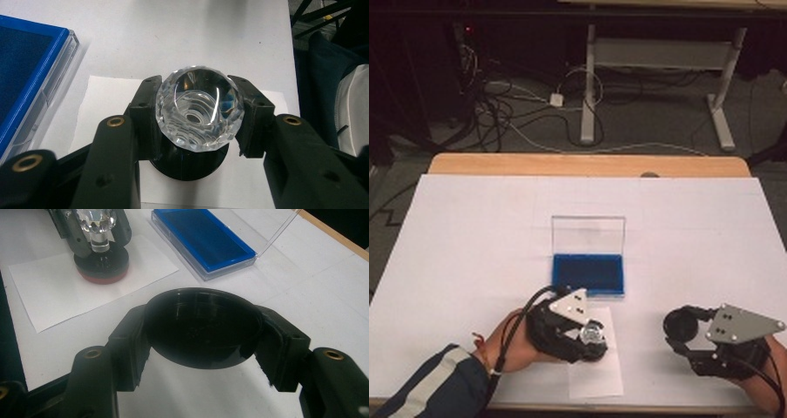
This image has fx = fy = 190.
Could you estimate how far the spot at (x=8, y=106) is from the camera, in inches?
4.3
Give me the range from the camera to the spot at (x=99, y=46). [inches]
6.0
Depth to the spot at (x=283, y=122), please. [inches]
2.9
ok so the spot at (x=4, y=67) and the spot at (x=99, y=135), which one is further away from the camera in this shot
spot at (x=4, y=67)
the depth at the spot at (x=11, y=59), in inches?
4.8
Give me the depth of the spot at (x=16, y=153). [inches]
4.3
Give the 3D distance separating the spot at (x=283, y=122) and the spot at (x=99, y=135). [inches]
2.8
